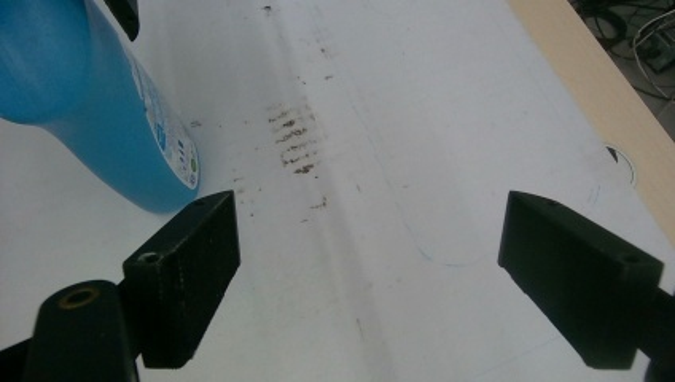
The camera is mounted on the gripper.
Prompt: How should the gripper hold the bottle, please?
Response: Gently but firmly, around its body

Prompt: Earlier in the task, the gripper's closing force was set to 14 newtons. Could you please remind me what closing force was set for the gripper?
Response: 14 newtons

Prompt: Calculate the distance from the bottle near (86, 112) to the point at (503, 366).
Response: Somewhere around 29.5 cm.

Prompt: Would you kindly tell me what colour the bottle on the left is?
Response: The bottle is blue.

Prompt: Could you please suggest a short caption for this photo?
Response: Gripper above a smudged white surface

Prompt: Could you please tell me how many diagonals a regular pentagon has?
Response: A regular pentagon has five diagonals.

